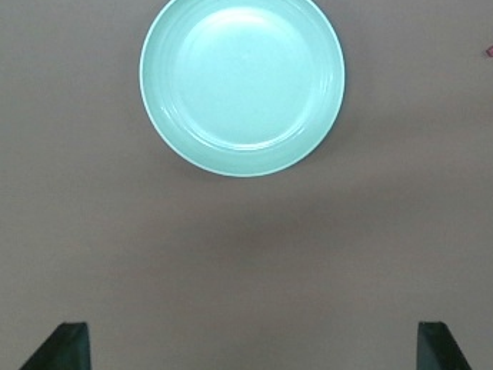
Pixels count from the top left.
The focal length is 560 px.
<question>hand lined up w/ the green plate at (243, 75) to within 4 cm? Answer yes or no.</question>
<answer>no</answer>
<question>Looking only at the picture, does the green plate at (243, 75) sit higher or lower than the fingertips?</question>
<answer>higher</answer>
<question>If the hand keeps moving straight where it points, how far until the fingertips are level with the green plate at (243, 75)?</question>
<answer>15.6 in</answer>
